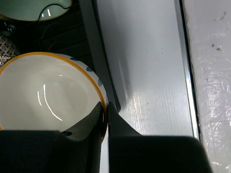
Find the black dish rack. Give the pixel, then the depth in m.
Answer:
(99, 65), 0.237 m

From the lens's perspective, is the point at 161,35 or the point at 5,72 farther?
the point at 161,35

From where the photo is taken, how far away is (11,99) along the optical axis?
0.507 feet

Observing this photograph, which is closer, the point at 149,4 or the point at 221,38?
the point at 221,38

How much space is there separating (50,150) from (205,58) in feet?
1.007

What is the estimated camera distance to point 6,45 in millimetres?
267

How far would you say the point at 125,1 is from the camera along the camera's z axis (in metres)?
0.303

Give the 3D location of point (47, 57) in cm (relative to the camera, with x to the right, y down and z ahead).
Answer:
(-6.0, -2.5, 13.5)

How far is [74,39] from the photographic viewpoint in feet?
1.015

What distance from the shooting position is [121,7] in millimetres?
307

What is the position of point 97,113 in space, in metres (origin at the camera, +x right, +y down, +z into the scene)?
(-0.013, 0.019, 0.110)

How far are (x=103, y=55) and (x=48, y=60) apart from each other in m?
0.134

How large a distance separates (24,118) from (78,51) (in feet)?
0.590

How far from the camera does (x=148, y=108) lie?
1.051ft

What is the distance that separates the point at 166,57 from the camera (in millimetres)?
298

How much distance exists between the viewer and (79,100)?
0.569 feet

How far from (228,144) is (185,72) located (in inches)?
5.94
